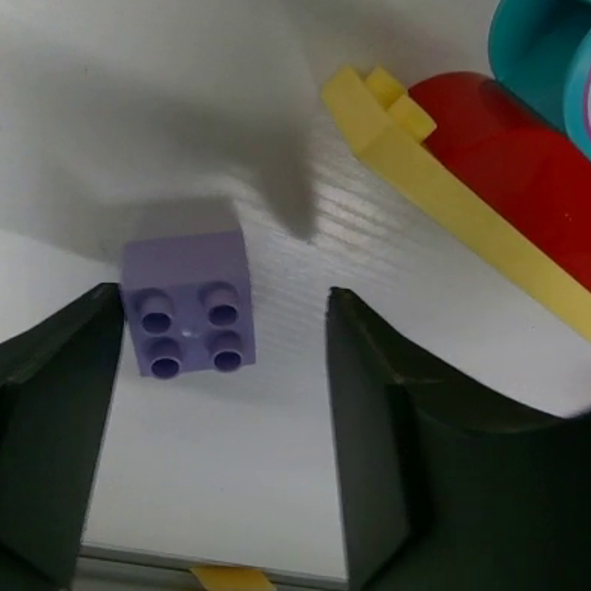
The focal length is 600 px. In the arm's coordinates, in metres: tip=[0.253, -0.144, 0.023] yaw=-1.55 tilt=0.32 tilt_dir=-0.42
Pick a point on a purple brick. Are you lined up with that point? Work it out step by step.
Purple brick: pixel (186, 292)
Spot straight below the gripper: (214, 300)
Gap right in the image ≈ -0.007 m
Gap up in the image ≈ 0.007 m
Image right, in the arm's axes = (cos(yaw), sin(yaw)) = (cos(-1.55), sin(-1.55)) = (0.021, -1.000)
Image up, in the arm's axes = (-sin(yaw), cos(yaw)) = (1.000, 0.021)
Move = gap right · image right + gap up · image up = -0.007 · (0.021, -1.000) + 0.007 · (1.000, 0.021) = (0.007, 0.007) m
New position = tip + move = (0.253, -0.144) + (0.007, 0.007) = (0.260, -0.137) m
Distance to move = √(0.007² + 0.007²) = 0.010 m
Lined up (within 0.02 m)? 0.010 < 0.02, so yes
